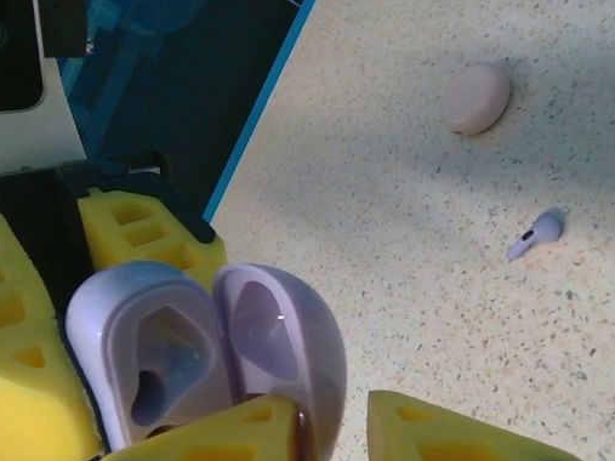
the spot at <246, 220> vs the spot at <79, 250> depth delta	440 mm.
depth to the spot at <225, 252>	120 mm.
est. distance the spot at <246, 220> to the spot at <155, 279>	507 mm.
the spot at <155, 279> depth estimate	78 mm.
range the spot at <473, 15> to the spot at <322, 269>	237 mm.
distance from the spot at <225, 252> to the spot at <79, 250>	52 mm.
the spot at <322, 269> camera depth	411 mm.
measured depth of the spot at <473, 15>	362 mm.
